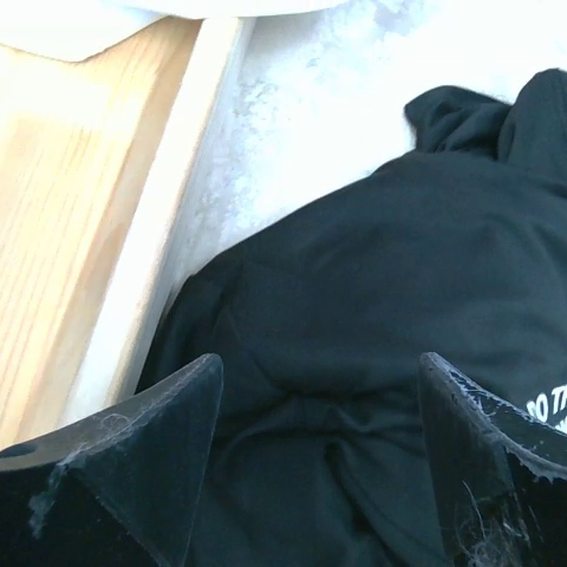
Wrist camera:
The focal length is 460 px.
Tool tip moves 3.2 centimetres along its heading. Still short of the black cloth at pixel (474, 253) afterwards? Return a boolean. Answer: true
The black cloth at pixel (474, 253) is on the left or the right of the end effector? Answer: right
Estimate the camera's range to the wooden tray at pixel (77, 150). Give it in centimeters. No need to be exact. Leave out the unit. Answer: 23
